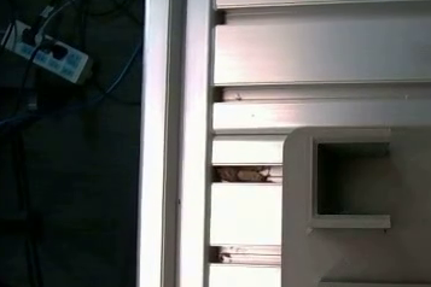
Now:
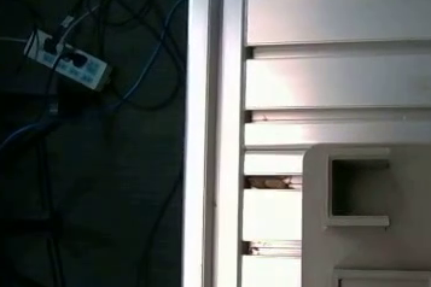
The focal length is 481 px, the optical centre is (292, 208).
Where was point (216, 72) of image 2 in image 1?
[179, 41]
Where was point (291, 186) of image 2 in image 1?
[270, 179]
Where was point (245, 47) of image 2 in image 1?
[214, 11]
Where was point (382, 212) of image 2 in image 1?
[381, 211]
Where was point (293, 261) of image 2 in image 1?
[272, 270]
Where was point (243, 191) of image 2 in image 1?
[211, 185]
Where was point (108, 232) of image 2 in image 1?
[89, 232]
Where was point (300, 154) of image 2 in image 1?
[280, 140]
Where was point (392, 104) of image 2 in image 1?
[393, 78]
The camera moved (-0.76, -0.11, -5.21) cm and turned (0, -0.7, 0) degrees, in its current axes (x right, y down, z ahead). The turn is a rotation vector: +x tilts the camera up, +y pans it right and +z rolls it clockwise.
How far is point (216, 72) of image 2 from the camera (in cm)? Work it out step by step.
In image 1: (179, 41)
Lens distortion: small
Corrected for the turn = (179, 41) rotated by (0, 0.7, 0) degrees = (185, 41)
Shift in x = 185 - 216 = -31 px
Pixels from centre = 185 - 292 = -107 px
Depth = (focal length * move right - pixels from centre * move ahead) / shift = (481 * (-0.76) - (-107) * (-5.21)) / (-31) = (-365.56 - 557.47) / (-31) = -923.03 / (-31) = 29.8 cm
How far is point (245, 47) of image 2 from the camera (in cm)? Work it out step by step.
In image 1: (214, 11)
Lens distortion: small
Corrected for the turn = (214, 11) rotated by (0, 0.7, 0) degrees = (220, 11)
Shift in y = 11 - 47 = -36 px
Pixels from centre = 11 - 208 = -197 px
Depth = (focal length * move down - pixels from centre * move ahead) / shift = (481 * (-0.11) - (-197) * (-5.21)) / (-36) = (-52.91 - 1026.37) / (-36) = -1079.28 / (-36) = 30.0 cm
